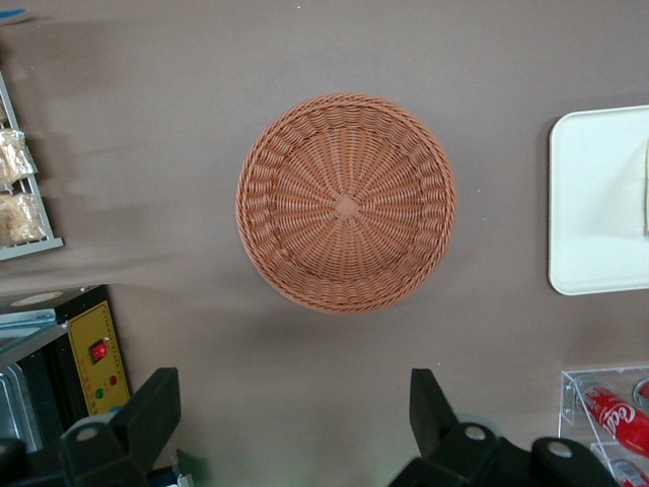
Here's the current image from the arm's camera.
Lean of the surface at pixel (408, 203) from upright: 87°
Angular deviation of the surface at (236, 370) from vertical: 90°
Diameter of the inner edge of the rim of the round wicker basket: 27.4 centimetres
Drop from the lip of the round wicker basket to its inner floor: 4.4 centimetres
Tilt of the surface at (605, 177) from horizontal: 0°
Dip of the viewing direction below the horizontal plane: 81°
